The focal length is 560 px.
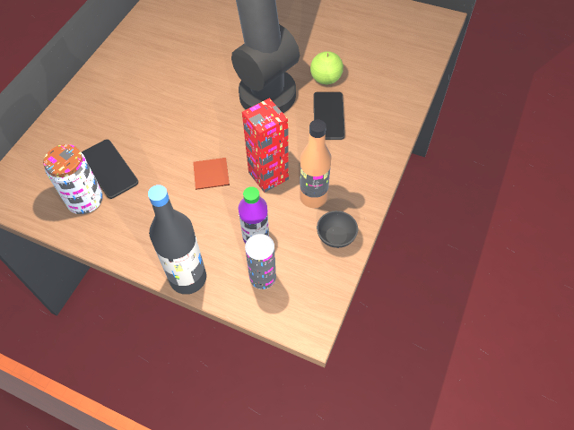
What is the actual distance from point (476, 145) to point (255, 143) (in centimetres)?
123.2

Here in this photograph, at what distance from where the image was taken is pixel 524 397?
5.263 feet

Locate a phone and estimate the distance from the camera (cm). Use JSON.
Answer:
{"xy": [109, 168], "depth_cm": 125.7}

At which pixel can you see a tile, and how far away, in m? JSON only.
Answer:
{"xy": [211, 173], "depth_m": 1.252}

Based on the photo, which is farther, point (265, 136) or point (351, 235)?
point (351, 235)

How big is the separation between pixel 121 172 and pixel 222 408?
75.4cm

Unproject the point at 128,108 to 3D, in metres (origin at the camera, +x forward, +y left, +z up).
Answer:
(1.365, 0.390, 0.262)

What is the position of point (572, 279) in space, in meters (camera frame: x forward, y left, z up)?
(1.795, -0.888, -0.203)

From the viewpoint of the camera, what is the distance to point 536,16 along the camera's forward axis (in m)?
2.450

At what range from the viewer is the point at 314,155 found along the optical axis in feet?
3.510

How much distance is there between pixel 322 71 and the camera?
1.344 metres

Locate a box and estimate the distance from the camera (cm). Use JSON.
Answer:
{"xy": [266, 144], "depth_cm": 109.9}

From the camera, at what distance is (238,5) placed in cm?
115.1

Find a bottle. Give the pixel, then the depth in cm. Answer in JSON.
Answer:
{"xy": [315, 167], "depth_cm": 108.7}

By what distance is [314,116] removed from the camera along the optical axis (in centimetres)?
133.4

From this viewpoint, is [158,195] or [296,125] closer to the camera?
[158,195]

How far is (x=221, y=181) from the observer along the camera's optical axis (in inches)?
48.81

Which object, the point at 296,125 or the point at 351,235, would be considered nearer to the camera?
the point at 351,235

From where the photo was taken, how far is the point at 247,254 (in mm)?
1006

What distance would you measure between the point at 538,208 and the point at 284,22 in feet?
3.513

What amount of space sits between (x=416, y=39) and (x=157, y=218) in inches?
36.15
